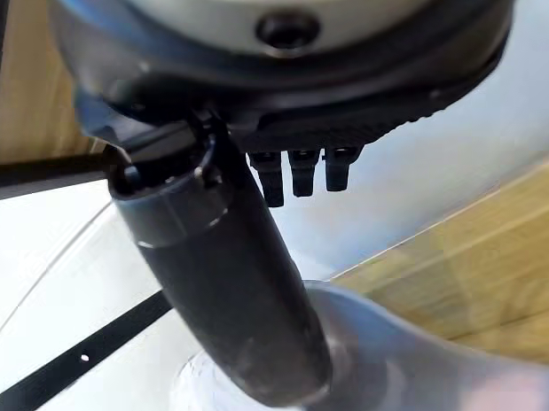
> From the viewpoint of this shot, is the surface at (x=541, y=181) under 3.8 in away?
nope
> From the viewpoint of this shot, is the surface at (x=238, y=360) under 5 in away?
yep
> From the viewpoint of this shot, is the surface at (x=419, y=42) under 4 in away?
yep
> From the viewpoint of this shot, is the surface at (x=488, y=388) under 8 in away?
yep
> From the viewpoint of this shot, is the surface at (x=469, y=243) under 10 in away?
yep
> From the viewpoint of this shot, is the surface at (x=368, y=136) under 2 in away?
nope
